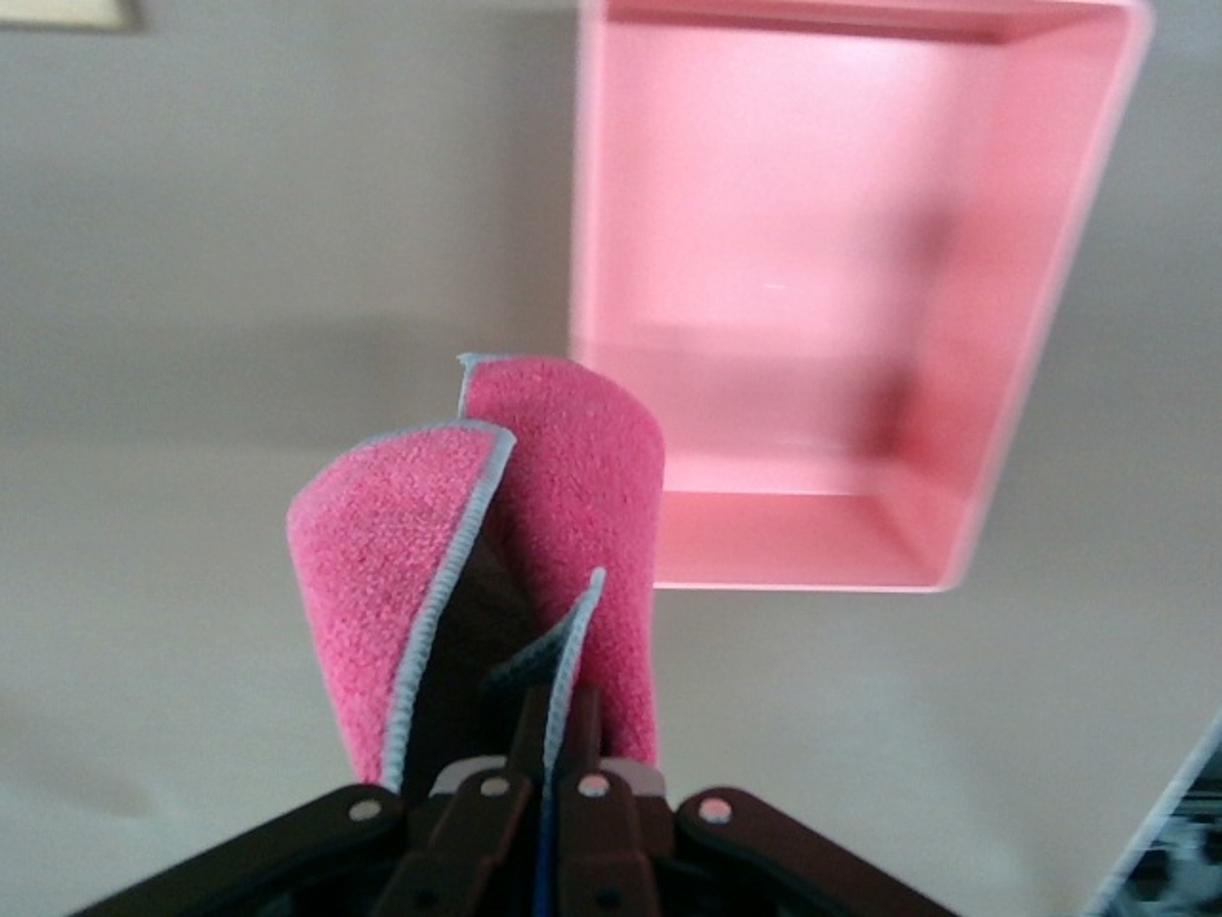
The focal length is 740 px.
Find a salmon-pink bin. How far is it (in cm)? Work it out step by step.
Location: (833, 191)
Opposite edges: (573, 295), (1058, 295)
Size in pixels = 1058 - 573 = 485 px
True size: about 26.8 cm
Distance = focal length * true size / size in pixels = 740 * 26.8 / 485 = 40.9 cm
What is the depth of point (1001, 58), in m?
0.404
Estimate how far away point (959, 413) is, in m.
0.443
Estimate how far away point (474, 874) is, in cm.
9.0
